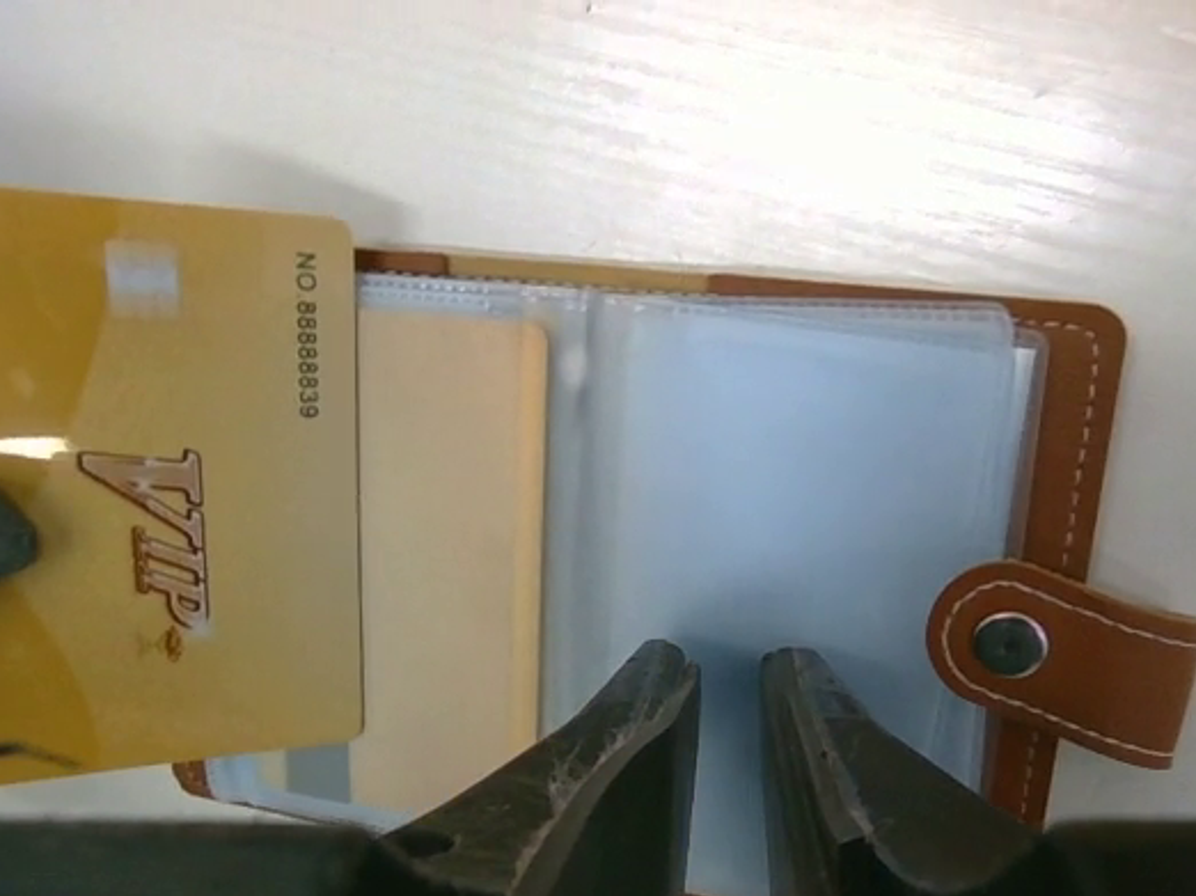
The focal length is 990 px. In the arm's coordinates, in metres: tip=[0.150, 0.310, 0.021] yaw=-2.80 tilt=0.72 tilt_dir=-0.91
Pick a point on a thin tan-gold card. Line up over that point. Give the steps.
Thin tan-gold card: pixel (134, 326)
Spot straight below the gripper: (737, 655)
Error right in the image ≈ -0.083 m
Error up in the image ≈ 0.049 m
Image right, in the arm's axes = (cos(yaw), sin(yaw)) = (cos(-2.80), sin(-2.80)) = (-0.942, -0.335)
Image up, in the arm's axes = (-sin(yaw), cos(yaw)) = (0.335, -0.942)
Move = error right × image right + error up × image up = -0.083 × (-0.942, -0.335) + 0.049 × (0.335, -0.942) = (0.095, -0.018) m
Target = tip + move = (0.150, 0.310) + (0.095, -0.018) = (0.245, 0.292) m
Length of the move = √(0.095² + (-0.018)²) = 0.097 m
Lined up before the move (within 0.02 m)? 0.097 ≥ 0.02, so no
